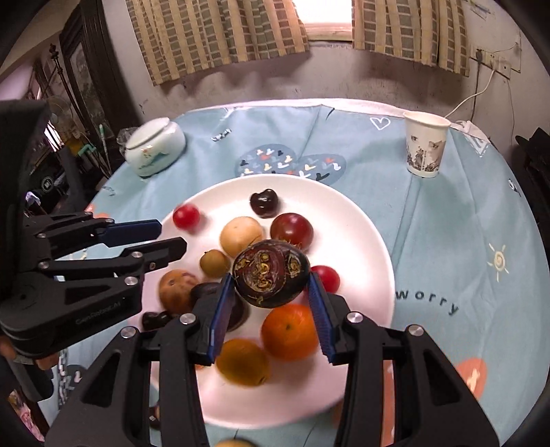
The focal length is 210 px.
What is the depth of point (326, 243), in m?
0.203
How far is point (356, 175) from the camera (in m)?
0.263
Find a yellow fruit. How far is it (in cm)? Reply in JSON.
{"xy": [243, 363], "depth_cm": 12.0}
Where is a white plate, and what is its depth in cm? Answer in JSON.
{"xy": [298, 390], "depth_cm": 12.2}
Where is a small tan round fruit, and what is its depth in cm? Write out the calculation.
Position in the image: (241, 231)
Edges: (221, 246), (258, 222)
Size in pixels = √((258 - 221)² + (246 - 222)²) = 44 px
Actual size ≈ 4.3 cm
Depth = focal length × actual size / size in pixels = 210 × 4.3 / 44 = 20.5 cm
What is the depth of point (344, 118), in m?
0.356
